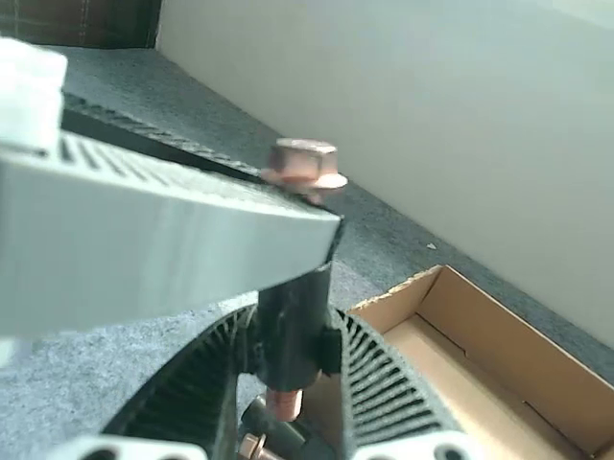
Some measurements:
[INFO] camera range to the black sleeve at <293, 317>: 0.109m
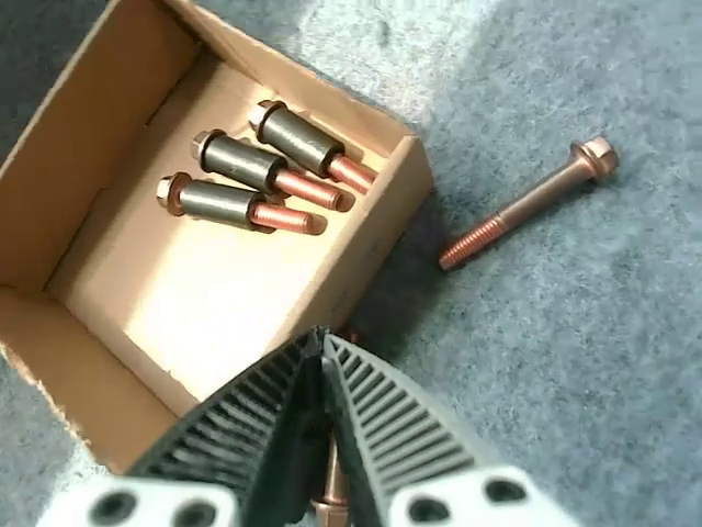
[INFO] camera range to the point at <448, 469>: 0.082m
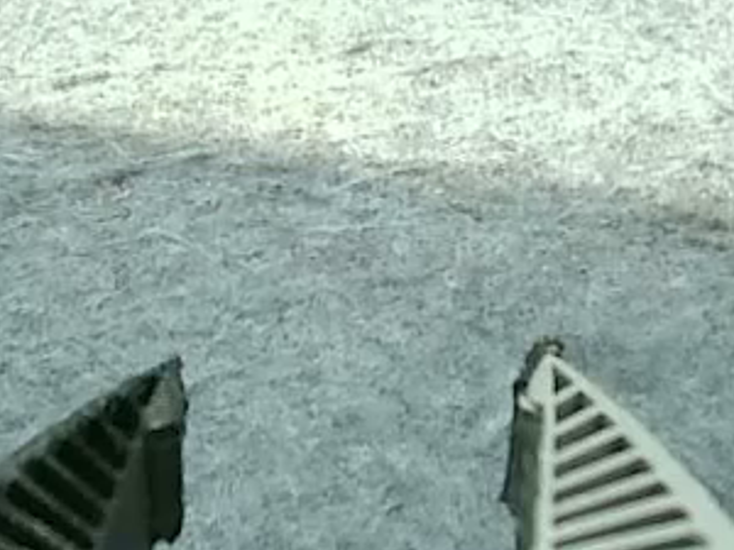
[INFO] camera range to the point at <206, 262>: 0.220m
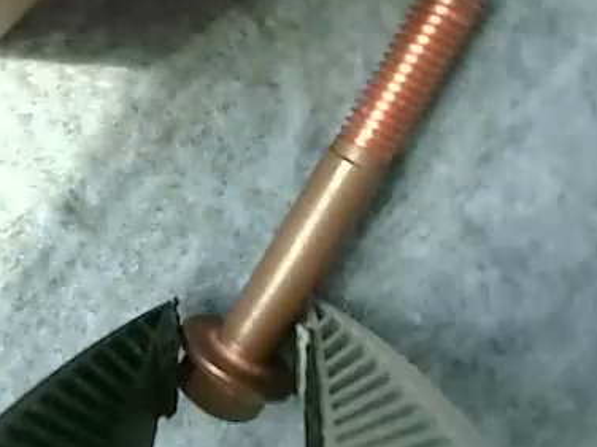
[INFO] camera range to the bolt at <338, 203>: 0.114m
